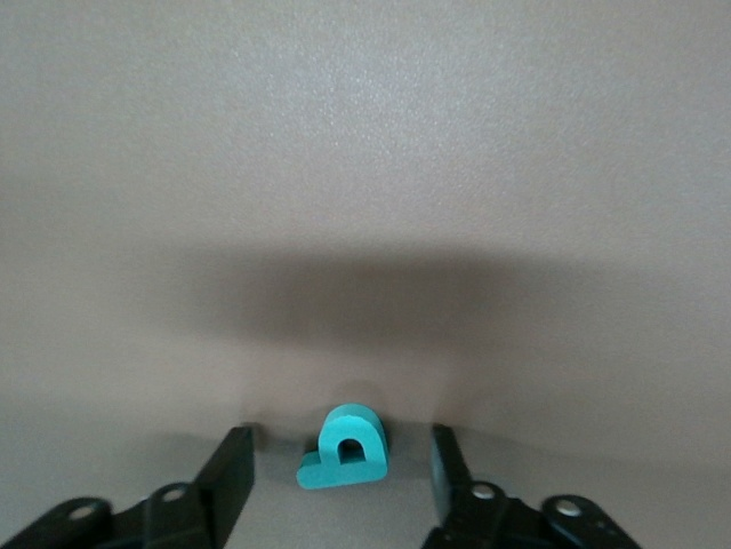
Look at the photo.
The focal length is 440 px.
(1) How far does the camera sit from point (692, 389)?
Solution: It's roughly 5.7 inches from the lens.
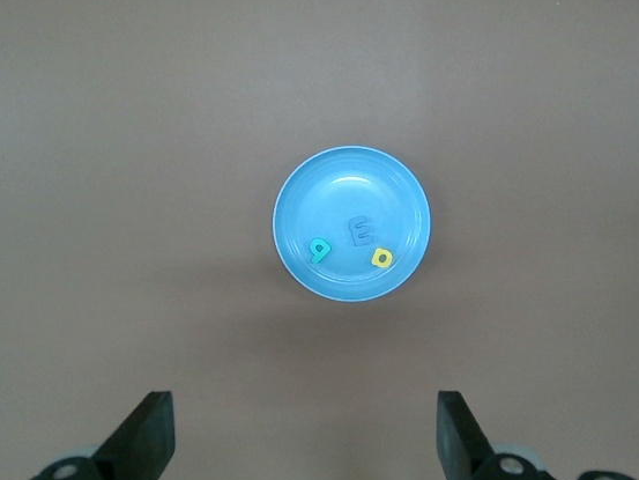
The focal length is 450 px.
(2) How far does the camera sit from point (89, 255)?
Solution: It's roughly 23.5 inches from the lens.
